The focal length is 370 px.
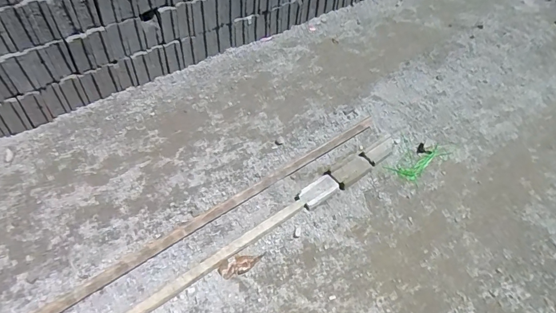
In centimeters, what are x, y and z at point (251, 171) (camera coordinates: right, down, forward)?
(-13.4, 7.8, 188.0)

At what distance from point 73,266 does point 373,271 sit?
1226mm

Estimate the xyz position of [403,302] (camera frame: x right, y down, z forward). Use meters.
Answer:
(0.496, 0.577, 1.474)

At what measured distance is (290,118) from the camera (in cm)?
217.8

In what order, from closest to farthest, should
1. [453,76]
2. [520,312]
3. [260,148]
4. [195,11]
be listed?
[520,312] < [260,148] < [195,11] < [453,76]

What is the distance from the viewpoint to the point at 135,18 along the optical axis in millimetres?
2126

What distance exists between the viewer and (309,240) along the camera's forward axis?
5.314 ft

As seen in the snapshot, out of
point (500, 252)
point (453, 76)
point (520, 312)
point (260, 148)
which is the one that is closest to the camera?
point (520, 312)

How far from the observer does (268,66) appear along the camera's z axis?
2.604 m

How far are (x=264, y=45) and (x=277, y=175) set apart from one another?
4.353 ft

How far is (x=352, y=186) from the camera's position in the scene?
184.5 cm

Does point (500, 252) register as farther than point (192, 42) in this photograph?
No

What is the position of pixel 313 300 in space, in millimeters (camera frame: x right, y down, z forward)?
(136, 560, 1451)

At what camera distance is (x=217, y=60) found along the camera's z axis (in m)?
2.588

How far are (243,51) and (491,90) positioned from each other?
5.616 ft

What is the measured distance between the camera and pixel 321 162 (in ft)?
6.372

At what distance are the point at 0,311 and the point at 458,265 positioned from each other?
1.817 metres

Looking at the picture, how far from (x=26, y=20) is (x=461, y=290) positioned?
2.286m

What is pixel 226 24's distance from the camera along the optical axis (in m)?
2.550

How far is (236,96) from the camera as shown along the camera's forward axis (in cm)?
230.8

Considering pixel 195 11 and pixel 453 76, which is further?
pixel 453 76

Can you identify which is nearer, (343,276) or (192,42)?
(343,276)

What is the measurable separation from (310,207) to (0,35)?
5.514 feet
